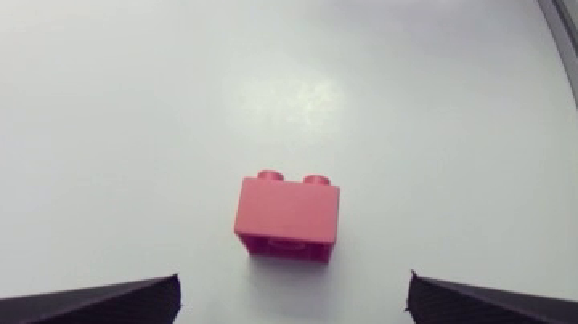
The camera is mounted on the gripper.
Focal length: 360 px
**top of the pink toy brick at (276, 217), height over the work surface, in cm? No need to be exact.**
3

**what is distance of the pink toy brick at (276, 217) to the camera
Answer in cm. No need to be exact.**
11

